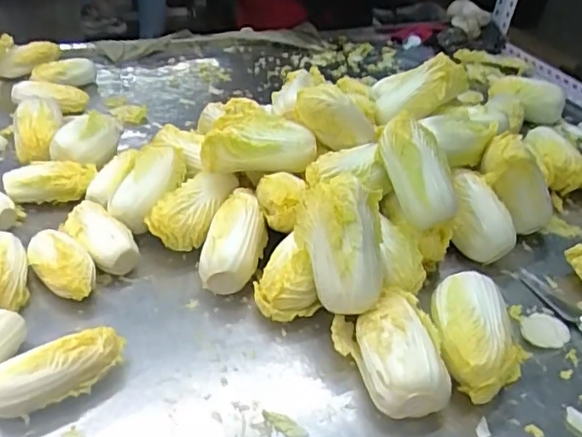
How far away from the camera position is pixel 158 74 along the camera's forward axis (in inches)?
46.93

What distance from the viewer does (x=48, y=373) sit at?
51.8cm

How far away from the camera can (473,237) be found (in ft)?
2.361

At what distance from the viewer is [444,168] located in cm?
70.4

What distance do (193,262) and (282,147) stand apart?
181mm

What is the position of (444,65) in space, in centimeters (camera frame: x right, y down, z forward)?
(21.8, -21.8, 81.5)

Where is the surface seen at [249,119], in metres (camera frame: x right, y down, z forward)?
(-0.054, -0.129, 0.751)

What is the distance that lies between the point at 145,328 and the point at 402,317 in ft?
0.909

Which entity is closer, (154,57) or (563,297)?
(563,297)

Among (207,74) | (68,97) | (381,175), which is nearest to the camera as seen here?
(381,175)

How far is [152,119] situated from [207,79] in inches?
7.00

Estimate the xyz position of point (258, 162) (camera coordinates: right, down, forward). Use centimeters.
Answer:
(-4.1, -7.1, 73.0)

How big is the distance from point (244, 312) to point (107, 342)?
0.159 metres

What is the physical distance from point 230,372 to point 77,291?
19.1cm

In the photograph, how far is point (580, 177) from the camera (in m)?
0.846

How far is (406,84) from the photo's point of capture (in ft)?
2.753

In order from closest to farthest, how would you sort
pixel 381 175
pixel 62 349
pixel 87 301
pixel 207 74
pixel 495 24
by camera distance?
pixel 62 349, pixel 87 301, pixel 381 175, pixel 207 74, pixel 495 24

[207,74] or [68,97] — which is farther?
[207,74]

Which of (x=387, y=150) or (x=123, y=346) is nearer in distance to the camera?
(x=123, y=346)

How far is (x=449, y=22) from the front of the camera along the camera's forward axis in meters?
1.345

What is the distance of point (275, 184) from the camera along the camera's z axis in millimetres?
682

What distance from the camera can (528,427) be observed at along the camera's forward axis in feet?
1.803

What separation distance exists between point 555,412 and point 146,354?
16.40 inches
